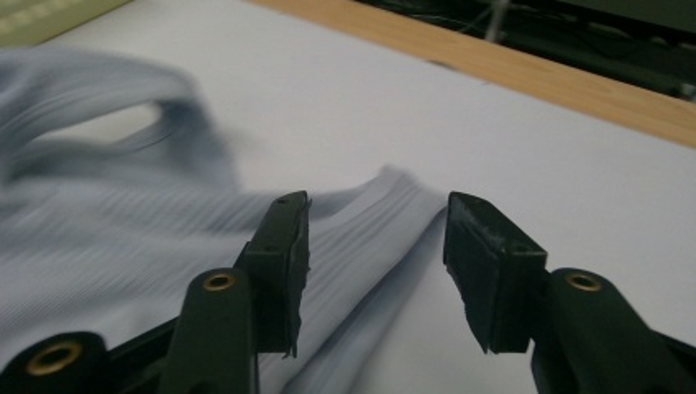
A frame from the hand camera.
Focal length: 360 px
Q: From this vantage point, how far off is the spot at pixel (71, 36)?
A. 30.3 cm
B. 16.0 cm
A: A
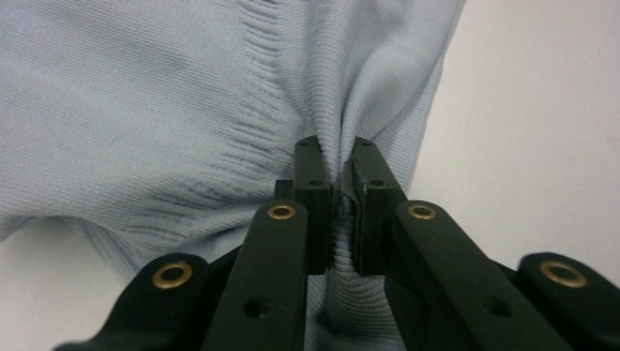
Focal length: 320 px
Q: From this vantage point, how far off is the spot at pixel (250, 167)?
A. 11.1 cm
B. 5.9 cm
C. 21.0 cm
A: A
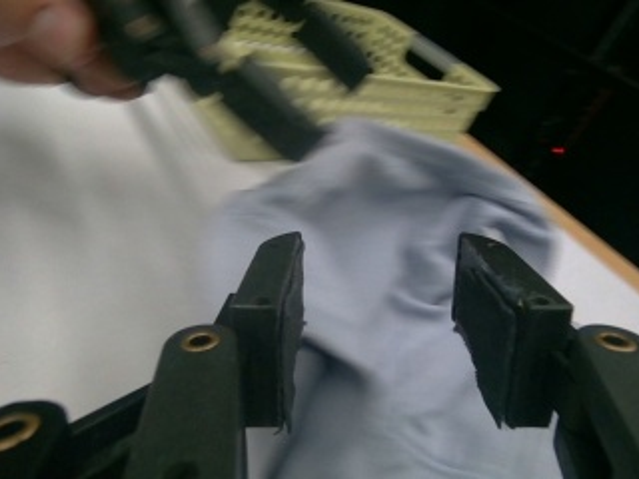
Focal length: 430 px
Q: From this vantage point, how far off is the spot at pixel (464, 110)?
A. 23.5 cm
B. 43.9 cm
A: B
